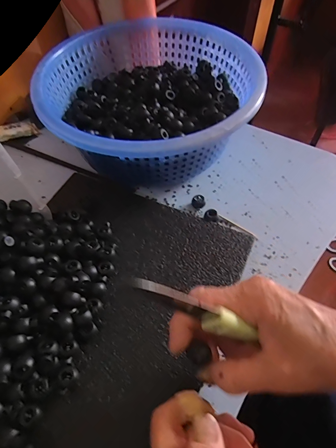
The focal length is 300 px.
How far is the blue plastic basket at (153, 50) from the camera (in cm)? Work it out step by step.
Endpoints: (29, 86), (267, 86)
Actual size ≈ 31.3 cm
Apparent size = 267 − 29 = 238 px
Depth = focal length × actual size ÷ apparent size = 300 × 31.3 ÷ 238 = 39.5 cm
